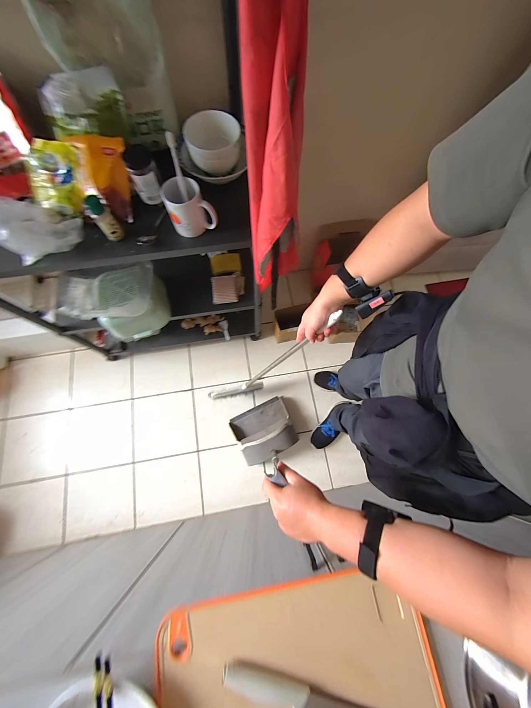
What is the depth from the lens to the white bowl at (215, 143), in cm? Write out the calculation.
Opposite edges: (213, 109), (213, 176)
Real span across the line of sight ≈ 17.2 cm
Span in the image = 176 − 109 = 67 px
Focal length ≈ 250 px
Depth = focal length × real span / span in the image = 250 × 17.2 / 67 = 64.2 cm
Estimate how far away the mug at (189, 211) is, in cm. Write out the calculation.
Opposite edges: (173, 177), (202, 235)
Real span across the line of sight ≈ 15.6 cm
Span in the image = √((202 − 173)² + (235 − 177)²) = 65 px
Depth = focal length × real span / span in the image = 250 × 15.6 / 65 = 60.0 cm
